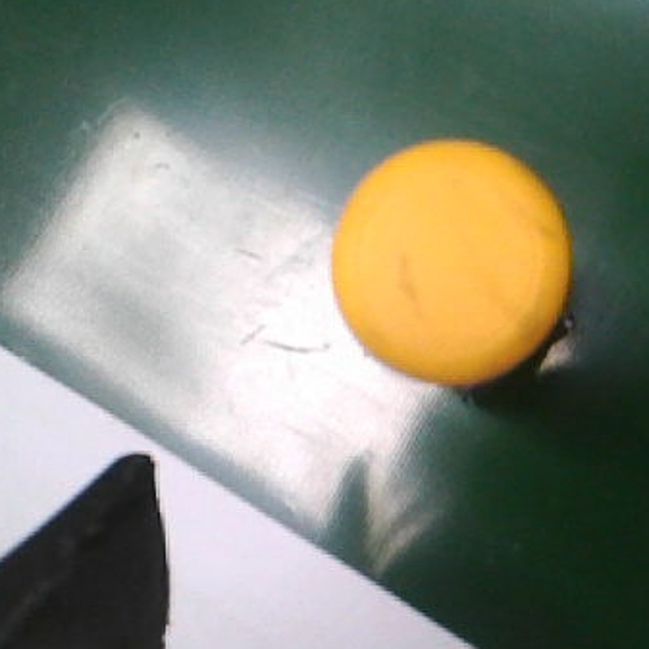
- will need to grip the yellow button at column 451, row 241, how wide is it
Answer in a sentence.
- The real-world width of the yellow button at column 451, row 241 is close to 34 millimeters.
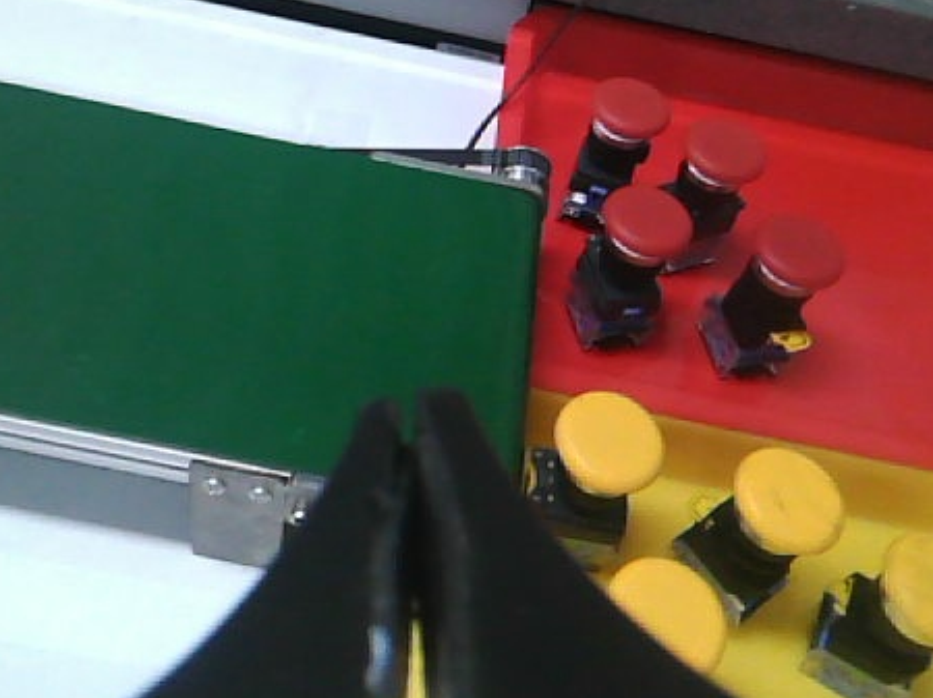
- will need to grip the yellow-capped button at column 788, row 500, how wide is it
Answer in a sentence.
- The real-world width of the yellow-capped button at column 788, row 500 is close to 36 millimeters.
